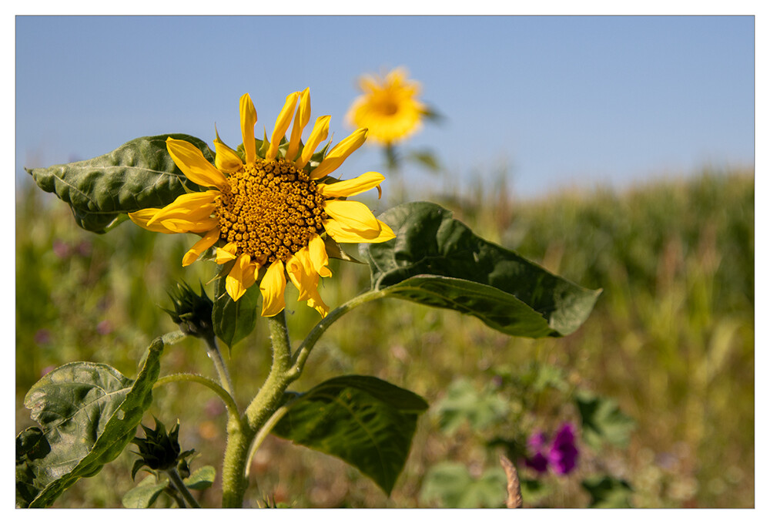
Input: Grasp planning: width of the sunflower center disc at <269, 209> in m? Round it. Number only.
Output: 0.05
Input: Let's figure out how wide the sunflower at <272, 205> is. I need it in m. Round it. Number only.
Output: 0.13
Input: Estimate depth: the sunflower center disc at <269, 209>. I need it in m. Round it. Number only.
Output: 0.43
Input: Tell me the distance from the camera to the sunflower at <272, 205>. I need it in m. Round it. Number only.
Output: 0.43
